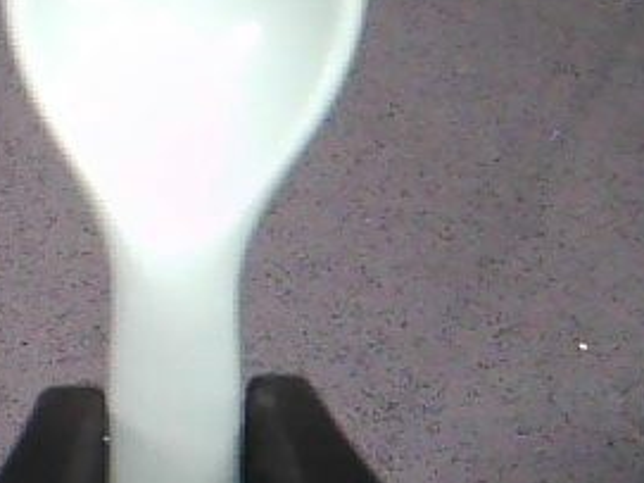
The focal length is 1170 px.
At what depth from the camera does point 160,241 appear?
0.12 meters

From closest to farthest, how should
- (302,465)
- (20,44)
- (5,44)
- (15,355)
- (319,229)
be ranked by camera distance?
(302,465), (20,44), (15,355), (319,229), (5,44)

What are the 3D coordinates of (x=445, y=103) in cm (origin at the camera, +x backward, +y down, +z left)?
(-79.0, -9.1, -8.1)

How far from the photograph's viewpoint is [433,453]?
2.007 feet

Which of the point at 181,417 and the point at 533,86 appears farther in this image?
the point at 533,86

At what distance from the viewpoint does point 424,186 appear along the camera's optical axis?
733mm

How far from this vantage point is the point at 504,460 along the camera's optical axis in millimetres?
619

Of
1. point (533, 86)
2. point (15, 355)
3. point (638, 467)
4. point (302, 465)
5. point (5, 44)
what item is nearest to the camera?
point (302, 465)

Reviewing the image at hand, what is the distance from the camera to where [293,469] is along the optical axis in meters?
0.10

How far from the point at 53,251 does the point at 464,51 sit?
0.34m

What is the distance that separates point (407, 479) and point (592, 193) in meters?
0.25

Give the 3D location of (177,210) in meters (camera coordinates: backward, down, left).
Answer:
(-0.130, -0.003, 0.016)

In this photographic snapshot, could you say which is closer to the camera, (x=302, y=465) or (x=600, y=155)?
(x=302, y=465)

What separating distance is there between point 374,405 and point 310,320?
59 millimetres

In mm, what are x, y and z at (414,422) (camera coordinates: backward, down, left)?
(-621, 92, -46)

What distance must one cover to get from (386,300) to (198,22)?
0.53 metres

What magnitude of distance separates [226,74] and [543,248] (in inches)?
23.24

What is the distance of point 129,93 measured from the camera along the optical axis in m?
0.14

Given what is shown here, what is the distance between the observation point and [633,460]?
635 millimetres

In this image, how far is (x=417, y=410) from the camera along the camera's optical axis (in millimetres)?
627

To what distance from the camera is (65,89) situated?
139 mm

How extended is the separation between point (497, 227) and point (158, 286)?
2.028 feet

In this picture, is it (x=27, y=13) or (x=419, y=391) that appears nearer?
(x=27, y=13)
